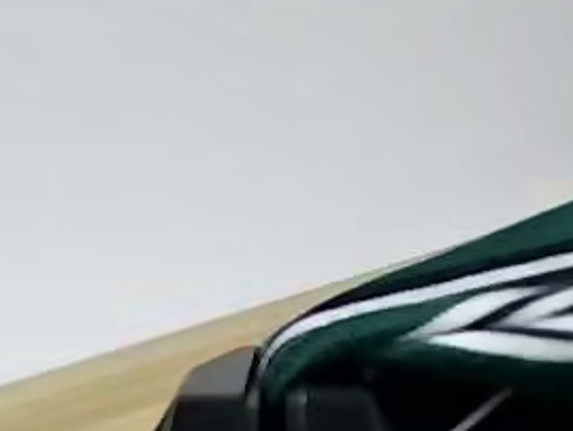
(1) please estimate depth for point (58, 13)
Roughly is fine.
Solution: around 0.48 m
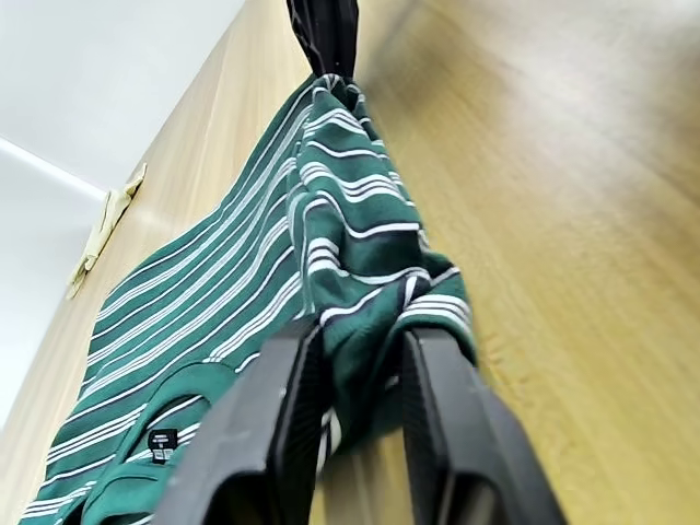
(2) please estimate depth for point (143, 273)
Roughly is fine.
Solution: around 0.30 m
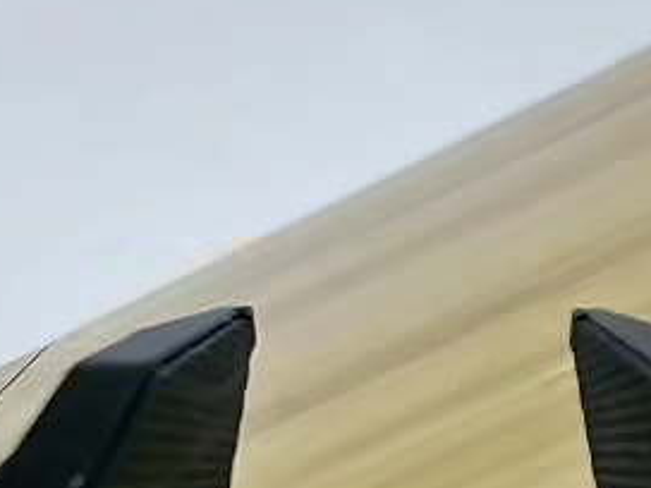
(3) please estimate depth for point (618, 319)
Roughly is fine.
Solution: around 0.09 m
